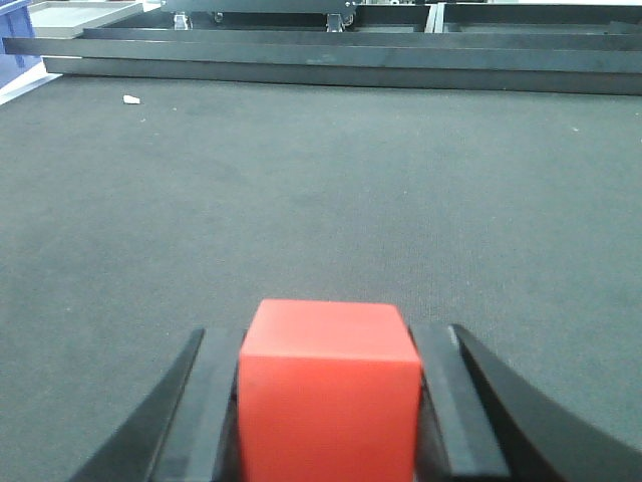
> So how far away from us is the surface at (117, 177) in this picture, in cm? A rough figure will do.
71
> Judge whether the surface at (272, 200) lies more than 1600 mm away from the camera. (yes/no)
no
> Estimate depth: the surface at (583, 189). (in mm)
638
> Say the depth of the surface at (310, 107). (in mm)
918
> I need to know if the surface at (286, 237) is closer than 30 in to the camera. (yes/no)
yes
